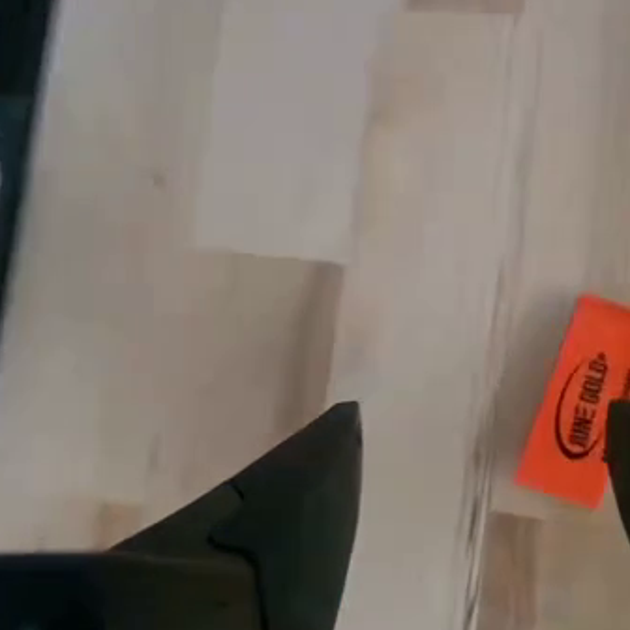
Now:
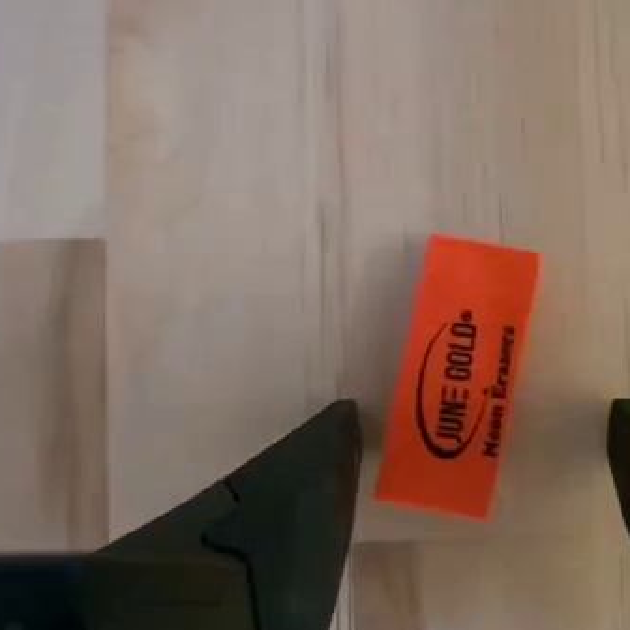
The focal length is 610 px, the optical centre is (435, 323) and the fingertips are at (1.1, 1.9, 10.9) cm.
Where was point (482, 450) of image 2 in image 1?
[600, 457]
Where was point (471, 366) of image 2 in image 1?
[600, 394]
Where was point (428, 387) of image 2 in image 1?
[566, 404]
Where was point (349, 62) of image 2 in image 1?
[536, 163]
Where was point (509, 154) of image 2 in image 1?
out of view
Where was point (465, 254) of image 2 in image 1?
[605, 310]
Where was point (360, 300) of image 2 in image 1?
[522, 335]
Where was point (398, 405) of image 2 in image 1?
[542, 416]
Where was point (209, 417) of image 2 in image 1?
[400, 405]
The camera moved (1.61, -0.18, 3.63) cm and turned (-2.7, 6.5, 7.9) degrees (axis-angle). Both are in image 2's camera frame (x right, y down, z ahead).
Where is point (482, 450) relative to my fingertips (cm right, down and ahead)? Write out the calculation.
In image 1: (600, 457)
Lens distortion: small
With the camera's turn undone = (600, 457) rotated by (2.7, -6.5, -7.9) degrees = (541, 406)
Shift in x = 541 - 482 = 59 px
Pixels from centre = 541 - 435 = 106 px
Depth = (focal length * move right - pixels from centre * move ahead) / shift = (610 * 1.61 - 106 * 3.63) / 59 = (982.1 - 384.78) / 59 = 597.32 / 59 = 10.1 cm
Right of the camera = (x - centre x) * depth / focal length = (482 - 435) * 10.1 / 610 = 0.8 cm
Down from the camera = (y - centre y) * depth / focal length = (450 - 323) * 10.1 / 610 = 2.1 cm
From the fingertips = (right, down, depth) - fingertips = (0.8, 2.1, 10.1) - (1.1, 1.9, 10.9) = (-0.3, 0.2, -0.8) cm
Between the fingers? yes
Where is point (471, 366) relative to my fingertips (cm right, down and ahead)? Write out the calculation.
In image 1: (600, 394)
Lens distortion: small
With the camera's turn undone = (600, 394) rotated by (2.7, -6.5, -7.9) degrees = (533, 346)
Shift in x = 533 - 471 = 62 px
Pixels from centre = 533 - 435 = 98 px
Depth = (focal length * move right - pixels from centre * move ahead) / shift = (610 * 1.61 - 98 * 3.63) / 62 = (982.1 - 355.74) / 62 = 626.36 / 62 = 10.1 cm
Right of the camera = (x - centre x) * depth / focal length = (471 - 435) * 10.1 / 610 = 0.6 cm
Down from the camera = (y - centre y) * depth / focal length = (366 - 323) * 10.1 / 610 = 0.7 cm
From the fingertips = (right, down, depth) - fingertips = (0.6, 0.7, 10.1) - (1.1, 1.9, 10.9) = (-0.5, -1.2, -0.8) cm
Between the fingers? maybe
